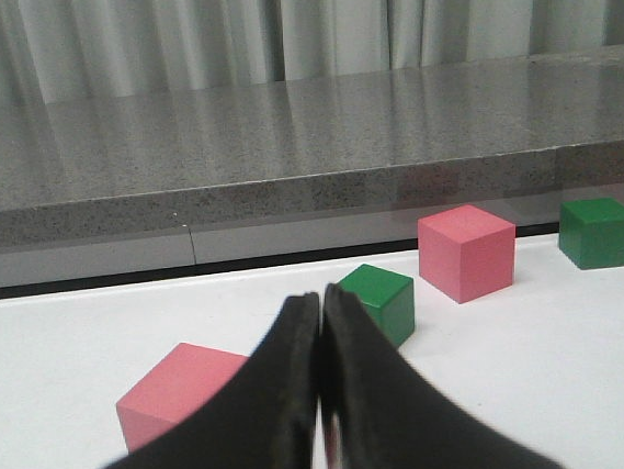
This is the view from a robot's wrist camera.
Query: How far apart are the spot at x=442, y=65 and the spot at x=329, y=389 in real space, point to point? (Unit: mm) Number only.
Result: 986
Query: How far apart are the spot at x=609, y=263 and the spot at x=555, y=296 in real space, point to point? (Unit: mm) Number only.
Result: 70
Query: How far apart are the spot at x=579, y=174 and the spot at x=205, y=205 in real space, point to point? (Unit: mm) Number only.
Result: 363
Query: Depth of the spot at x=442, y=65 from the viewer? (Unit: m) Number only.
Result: 1.00
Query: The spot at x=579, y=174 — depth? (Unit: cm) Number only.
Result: 52
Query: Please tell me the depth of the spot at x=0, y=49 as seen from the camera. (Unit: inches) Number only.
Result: 39
